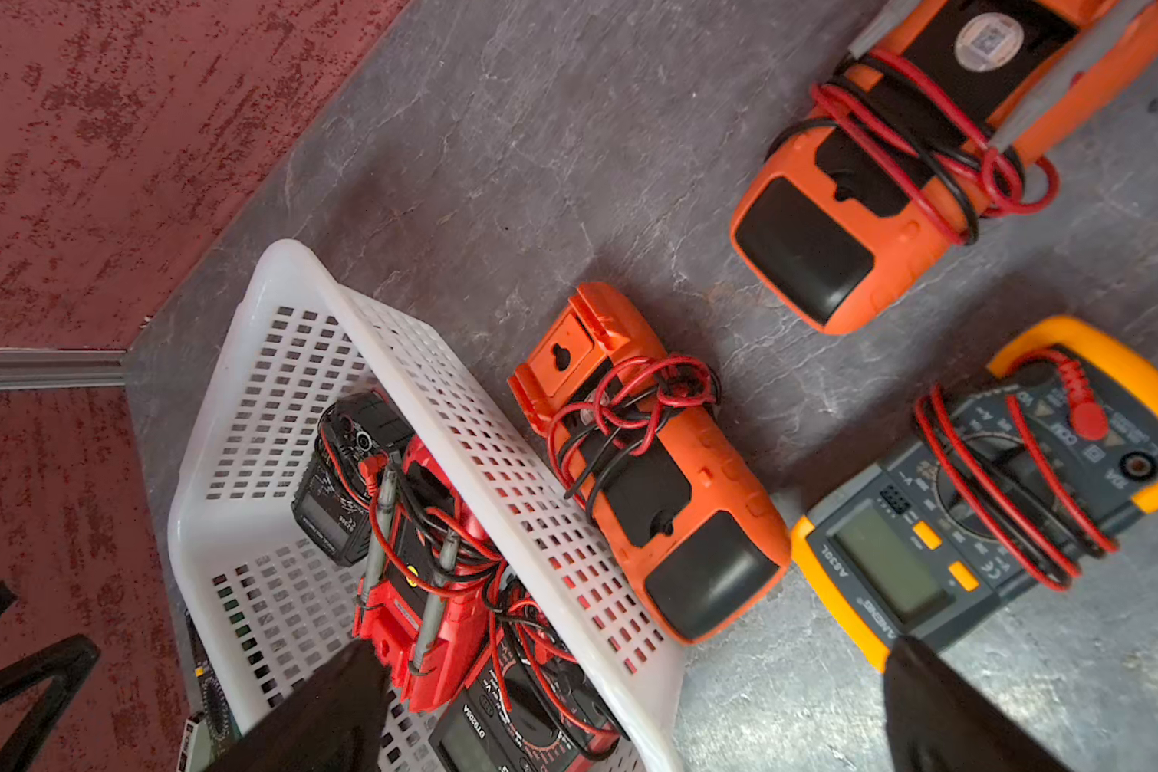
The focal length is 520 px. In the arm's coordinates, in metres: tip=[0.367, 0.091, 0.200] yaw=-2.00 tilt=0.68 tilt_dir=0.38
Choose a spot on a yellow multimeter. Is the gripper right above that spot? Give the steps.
Yellow multimeter: pixel (1041, 461)
Spot straight below the gripper: (821, 483)
Offset right in the picture ≈ 0.079 m
Offset up in the picture ≈ 0.024 m
Picture right, in the arm's axes = (cos(yaw), sin(yaw)) = (cos(-2.00), sin(-2.00)) = (-0.416, -0.909)
Picture up, in the arm's axes = (-sin(yaw), cos(yaw)) = (0.909, -0.416)
Move = offset right × picture right + offset up × picture up = 0.079 × (-0.416, -0.909) + 0.024 × (0.909, -0.416) = (-0.011, -0.082) m
Goal = tip + move = (0.367, 0.091) + (-0.011, -0.082) = (0.356, 0.009) m
Length of the move = √((-0.011)² + (-0.082)²) = 0.083 m
Lined up (within 0.02 m)? 0.083 ≥ 0.02, so no
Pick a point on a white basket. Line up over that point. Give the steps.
White basket: pixel (314, 340)
Spot straight below the gripper: (821, 483)
Offset right in the picture ≈ -0.307 m
Offset up in the picture ≈ 0.067 m
Picture right, in the arm's axes = (cos(yaw), sin(yaw)) = (cos(-2.00), sin(-2.00)) = (-0.416, -0.909)
Picture up, in the arm's axes = (-sin(yaw), cos(yaw)) = (0.909, -0.416)
Move = offset right × picture right + offset up × picture up = -0.307 × (-0.416, -0.909) + 0.067 × (0.909, -0.416) = (0.189, 0.251) m
Goal = tip + move = (0.367, 0.091) + (0.189, 0.251) = (0.556, 0.342) m
Length of the move = √(0.189² + 0.251²) = 0.314 m
Lined up before moving (within 0.02 m)? 0.314 ≥ 0.02, so no
